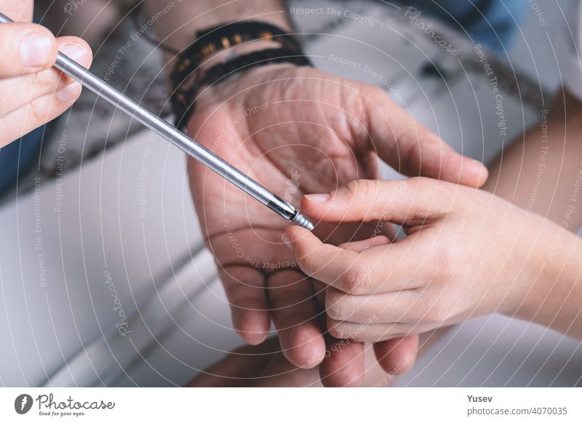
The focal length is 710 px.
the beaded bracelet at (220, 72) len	68 millimetres
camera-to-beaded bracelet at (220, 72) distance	391 millimetres
